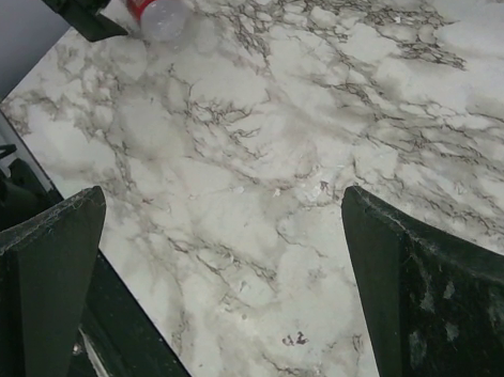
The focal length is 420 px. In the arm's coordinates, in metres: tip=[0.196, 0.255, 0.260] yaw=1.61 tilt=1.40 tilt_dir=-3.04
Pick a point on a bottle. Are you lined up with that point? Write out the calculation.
Bottle: at (162, 16)
Spot straight below the gripper: (347, 301)
Gap right in the image ~ -0.166 m
Gap up in the image ~ 0.335 m
Image right, in the arm's axes = (cos(yaw), sin(yaw)) = (cos(1.61), sin(1.61)) = (-0.039, 0.999)
Image up, in the arm's axes = (-sin(yaw), cos(yaw)) = (-0.999, -0.039)
Move = gap right * image right + gap up * image up = -0.166 * (-0.039, 0.999) + 0.335 * (-0.999, -0.039) = (-0.328, -0.179) m
New position = tip + move = (0.196, 0.255) + (-0.328, -0.179) = (-0.132, 0.076) m
Length of the move = sqrt((-0.328)**2 + (-0.179)**2) = 0.374 m
Lined up (within 0.02 m)? 0.374 >= 0.02, so no
